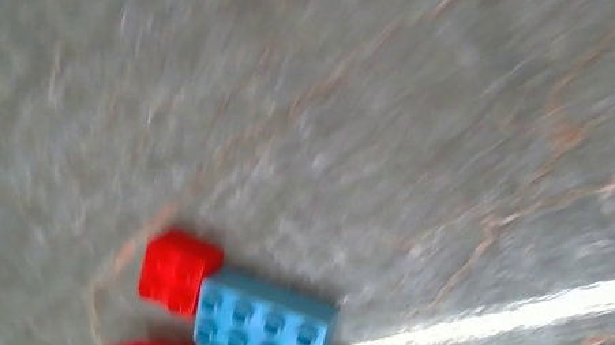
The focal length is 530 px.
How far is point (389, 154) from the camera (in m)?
0.232
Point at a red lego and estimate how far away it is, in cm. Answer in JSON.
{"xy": [177, 259], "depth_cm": 25.1}
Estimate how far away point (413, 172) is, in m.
0.231
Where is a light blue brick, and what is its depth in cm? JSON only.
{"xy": [272, 327], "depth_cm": 24.4}
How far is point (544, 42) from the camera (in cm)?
20.6
